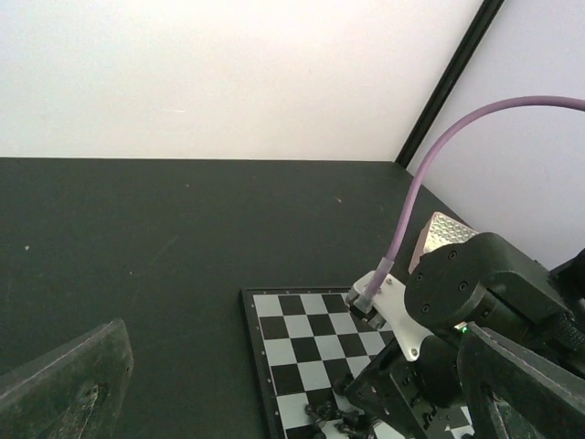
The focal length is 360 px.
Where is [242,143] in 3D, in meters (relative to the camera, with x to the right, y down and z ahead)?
(-0.106, -0.165, 0.745)

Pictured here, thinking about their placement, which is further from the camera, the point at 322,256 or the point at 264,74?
the point at 264,74

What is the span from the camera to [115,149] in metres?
0.628

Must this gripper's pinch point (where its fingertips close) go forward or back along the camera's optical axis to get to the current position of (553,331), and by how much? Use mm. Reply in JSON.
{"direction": "forward", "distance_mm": 103}

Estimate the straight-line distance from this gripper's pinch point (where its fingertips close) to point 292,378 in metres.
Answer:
0.316

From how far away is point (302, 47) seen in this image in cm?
66.0

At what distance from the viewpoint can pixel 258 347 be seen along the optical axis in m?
0.399

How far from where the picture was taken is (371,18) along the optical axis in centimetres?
68.7

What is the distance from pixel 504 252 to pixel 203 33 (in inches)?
21.72

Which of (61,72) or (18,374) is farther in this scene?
(61,72)

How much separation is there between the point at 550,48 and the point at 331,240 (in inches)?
23.28

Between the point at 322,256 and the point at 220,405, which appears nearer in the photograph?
the point at 220,405

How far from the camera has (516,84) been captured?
0.762m

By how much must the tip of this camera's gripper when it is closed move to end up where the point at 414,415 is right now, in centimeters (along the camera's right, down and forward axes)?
(9.0, 11.3, 17.3)

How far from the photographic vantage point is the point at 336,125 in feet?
2.732

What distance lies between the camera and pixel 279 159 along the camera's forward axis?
0.821 meters

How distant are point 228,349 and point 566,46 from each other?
820mm

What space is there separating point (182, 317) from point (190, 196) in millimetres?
235

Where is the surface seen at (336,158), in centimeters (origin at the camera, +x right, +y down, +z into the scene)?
(10.9, -16.1, 90.7)

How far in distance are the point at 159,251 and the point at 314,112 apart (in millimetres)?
466

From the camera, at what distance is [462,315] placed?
0.641 feet

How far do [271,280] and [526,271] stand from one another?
347mm

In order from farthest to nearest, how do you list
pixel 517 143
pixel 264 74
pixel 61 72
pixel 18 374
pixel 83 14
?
pixel 517 143, pixel 264 74, pixel 61 72, pixel 83 14, pixel 18 374

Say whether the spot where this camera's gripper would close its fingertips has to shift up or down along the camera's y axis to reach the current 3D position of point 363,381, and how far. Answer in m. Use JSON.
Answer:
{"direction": "down", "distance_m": 0.110}

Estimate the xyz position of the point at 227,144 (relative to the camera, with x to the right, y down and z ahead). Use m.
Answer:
(-0.135, -0.159, 0.728)

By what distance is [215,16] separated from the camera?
557 millimetres

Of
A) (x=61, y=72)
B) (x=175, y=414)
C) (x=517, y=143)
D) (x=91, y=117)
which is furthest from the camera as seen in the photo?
(x=517, y=143)
